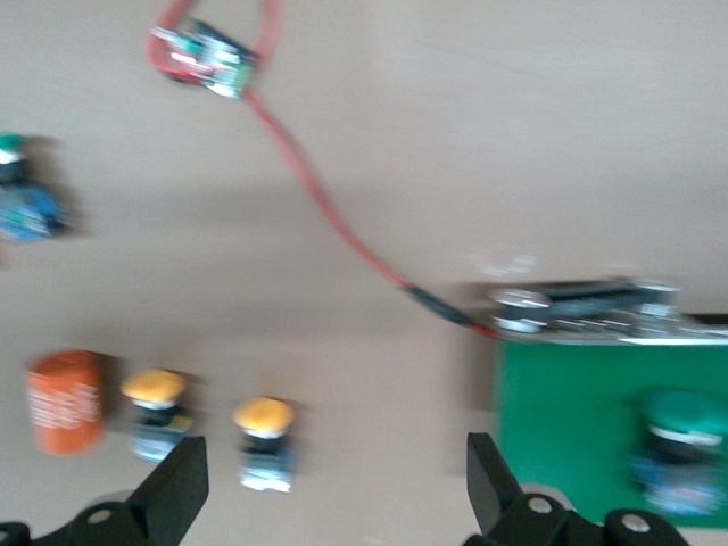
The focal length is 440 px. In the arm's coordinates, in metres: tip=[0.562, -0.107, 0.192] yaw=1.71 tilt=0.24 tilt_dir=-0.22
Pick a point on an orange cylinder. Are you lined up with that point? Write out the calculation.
Orange cylinder: at (68, 400)
Where the gripper would land: (375, 278)
Gap right in the picture ~ -0.259 m
Gap up in the picture ~ -0.097 m
Picture right, in the arm's axes = (cos(yaw), sin(yaw)) = (cos(1.71), sin(1.71)) = (-0.139, 0.990)
Picture up, in the arm's axes = (-sin(yaw), cos(yaw)) = (-0.990, -0.139)
Move = gap right * picture right + gap up * picture up = -0.259 * (-0.139, 0.990) + (-0.097) * (-0.990, -0.139) = (0.132, -0.243) m
Goal = tip + move = (0.562, -0.107) + (0.132, -0.243) = (0.694, -0.350) m
Distance to move = sqrt(0.132**2 + (-0.243)**2) = 0.277 m
Lined up (within 0.02 m)? 0.277 >= 0.02, so no
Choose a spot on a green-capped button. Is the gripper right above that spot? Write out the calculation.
Green-capped button: at (679, 438)
Where the gripper would land: (375, 278)
Gap right in the picture ~ 0.211 m
Gap up in the picture ~ -0.091 m
Picture right, in the arm's axes = (cos(yaw), sin(yaw)) = (cos(1.71), sin(1.71)) = (-0.139, 0.990)
Picture up, in the arm's axes = (-sin(yaw), cos(yaw)) = (-0.990, -0.139)
Move = gap right * picture right + gap up * picture up = 0.211 * (-0.139, 0.990) + (-0.091) * (-0.990, -0.139) = (0.061, 0.222) m
Goal = tip + move = (0.562, -0.107) + (0.061, 0.222) = (0.623, 0.115) m
Distance to move = sqrt(0.061**2 + 0.222**2) = 0.230 m
Lined up (within 0.02 m)? 0.230 >= 0.02, so no
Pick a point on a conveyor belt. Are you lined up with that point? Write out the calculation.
Conveyor belt: at (592, 422)
Where the gripper would land: (375, 278)
Gap right in the picture ~ 0.153 m
Gap up in the picture ~ -0.081 m
Picture right, in the arm's axes = (cos(yaw), sin(yaw)) = (cos(1.71), sin(1.71)) = (-0.139, 0.990)
Picture up, in the arm's axes = (-sin(yaw), cos(yaw)) = (-0.990, -0.139)
Move = gap right * picture right + gap up * picture up = 0.153 * (-0.139, 0.990) + (-0.081) * (-0.990, -0.139) = (0.059, 0.163) m
Goal = tip + move = (0.562, -0.107) + (0.059, 0.163) = (0.621, 0.056) m
Distance to move = sqrt(0.059**2 + 0.163**2) = 0.173 m
Lined up (within 0.02 m)? 0.173 >= 0.02, so no
